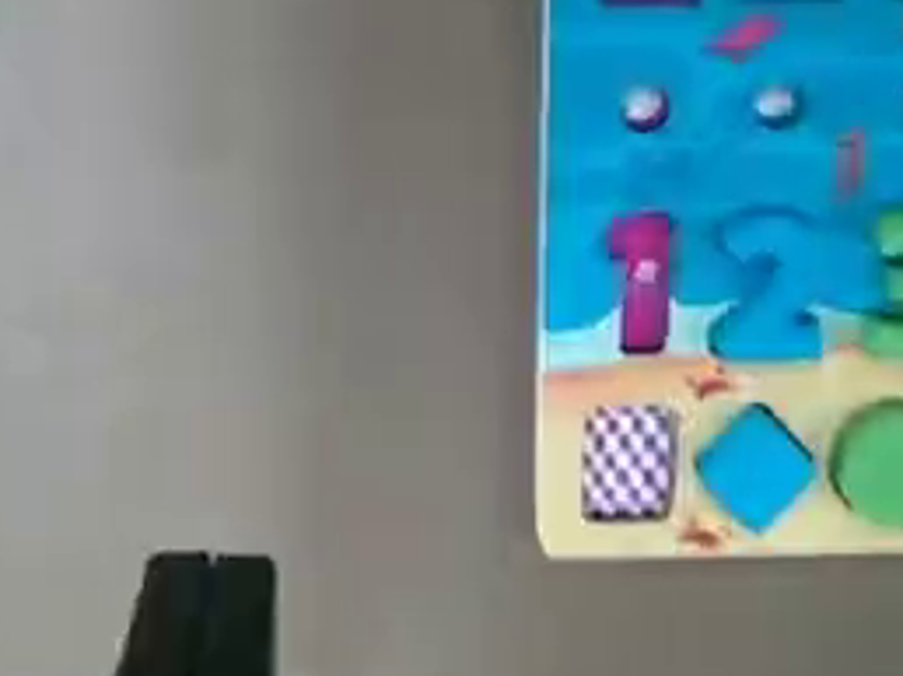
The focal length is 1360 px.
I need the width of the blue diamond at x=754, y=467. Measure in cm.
~2.6 cm
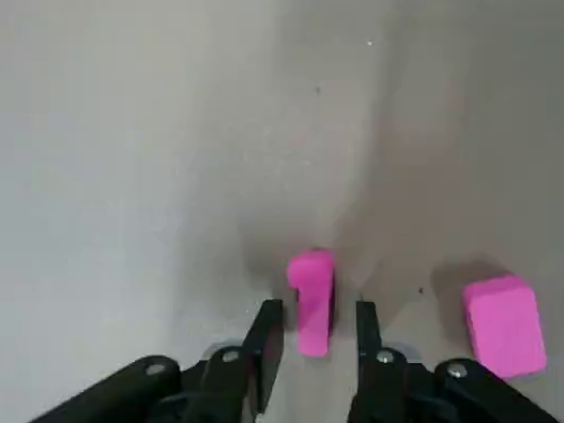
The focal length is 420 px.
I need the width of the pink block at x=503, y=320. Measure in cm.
~2.4 cm
